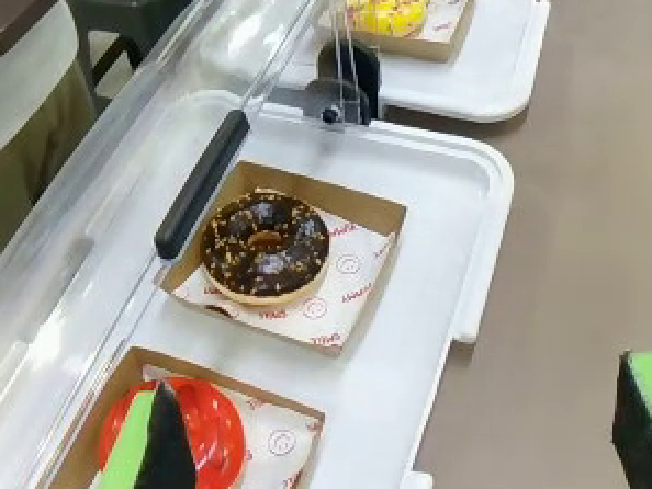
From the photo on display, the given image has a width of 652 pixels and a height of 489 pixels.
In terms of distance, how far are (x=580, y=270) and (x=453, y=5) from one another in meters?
0.326

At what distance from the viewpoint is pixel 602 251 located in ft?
1.922

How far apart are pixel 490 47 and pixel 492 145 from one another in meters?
0.122

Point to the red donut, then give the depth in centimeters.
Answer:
[214, 444], 47.3 centimeters

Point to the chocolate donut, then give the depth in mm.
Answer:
(268, 244), 566 mm

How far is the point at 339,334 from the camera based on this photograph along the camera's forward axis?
0.545 metres

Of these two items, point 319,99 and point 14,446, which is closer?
point 14,446

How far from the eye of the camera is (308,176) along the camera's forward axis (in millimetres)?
601

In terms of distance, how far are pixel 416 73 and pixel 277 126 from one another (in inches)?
5.40

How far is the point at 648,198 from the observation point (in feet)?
2.010

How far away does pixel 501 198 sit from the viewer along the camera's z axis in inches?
23.32

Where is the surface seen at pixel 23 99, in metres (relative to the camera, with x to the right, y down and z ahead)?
(-0.338, -0.156, 0.831)

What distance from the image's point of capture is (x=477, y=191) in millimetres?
614

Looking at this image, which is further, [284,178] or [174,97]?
[284,178]

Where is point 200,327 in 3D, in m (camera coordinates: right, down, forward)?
(-0.088, 0.060, 0.555)

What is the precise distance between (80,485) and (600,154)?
0.481 meters

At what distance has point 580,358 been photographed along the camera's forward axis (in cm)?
53.4

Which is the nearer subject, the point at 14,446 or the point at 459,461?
the point at 14,446

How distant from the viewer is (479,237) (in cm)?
57.4
